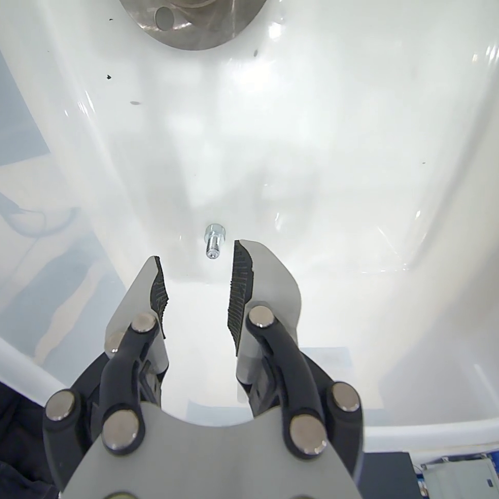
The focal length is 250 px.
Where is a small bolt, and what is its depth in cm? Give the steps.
Location: (214, 240)
Endpoints: (214, 223), (214, 259)
Apparent span = 259 - 223 = 36 px
Real span ≈ 2.2 cm
Distance = focal length · real span / apparent span = 250 · 2.2 / 36 = 15.3 cm
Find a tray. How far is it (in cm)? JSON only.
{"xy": [338, 154], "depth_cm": 11.4}
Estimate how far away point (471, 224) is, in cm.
13.1
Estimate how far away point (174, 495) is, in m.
0.048
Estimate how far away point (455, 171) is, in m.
0.112
